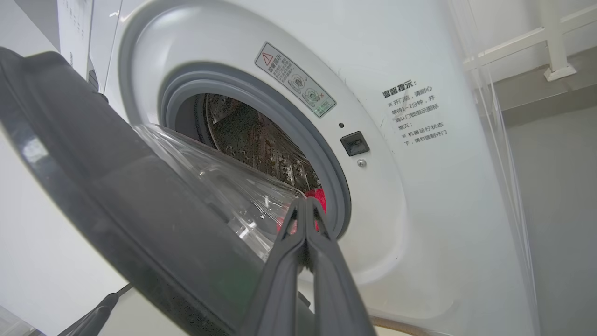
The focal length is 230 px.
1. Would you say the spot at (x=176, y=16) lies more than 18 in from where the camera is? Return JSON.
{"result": false}
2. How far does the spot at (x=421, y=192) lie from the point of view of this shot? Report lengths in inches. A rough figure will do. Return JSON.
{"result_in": 8}
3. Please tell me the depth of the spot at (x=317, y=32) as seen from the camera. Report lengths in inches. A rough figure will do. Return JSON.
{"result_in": 6}
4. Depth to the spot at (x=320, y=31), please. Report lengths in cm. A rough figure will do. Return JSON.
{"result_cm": 16}
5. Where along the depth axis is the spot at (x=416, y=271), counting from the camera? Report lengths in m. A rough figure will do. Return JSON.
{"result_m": 0.28}
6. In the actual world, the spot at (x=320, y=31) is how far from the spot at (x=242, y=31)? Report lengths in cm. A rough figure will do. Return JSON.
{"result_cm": 9}
